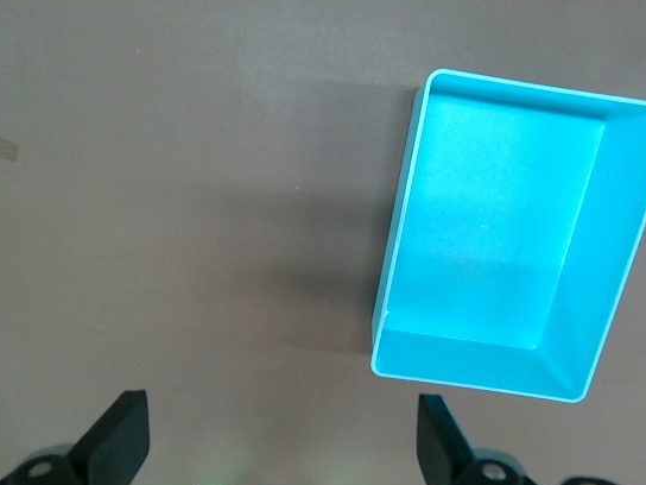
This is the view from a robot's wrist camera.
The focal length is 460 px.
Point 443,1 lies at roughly 493 millimetres from the camera.
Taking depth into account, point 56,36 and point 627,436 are 881 millimetres apart.
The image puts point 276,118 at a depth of 527 millimetres.
